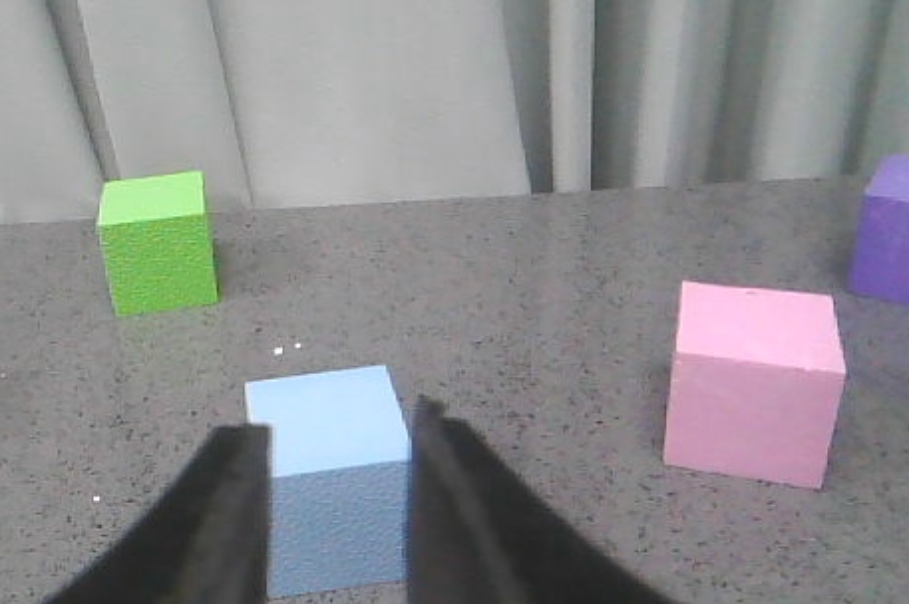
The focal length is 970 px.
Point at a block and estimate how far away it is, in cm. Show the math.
Location: (758, 362)
Endpoints: (746, 476), (768, 290)
Size in the image = √((768 - 746)² + (476 - 290)²) = 187 px
Real size ≈ 8.2 cm
Distance = focal length × real size / size in the image = 970 × 8.2 / 187 = 42.5 cm
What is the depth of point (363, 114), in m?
0.669
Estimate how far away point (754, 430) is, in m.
0.406
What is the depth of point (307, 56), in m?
0.657
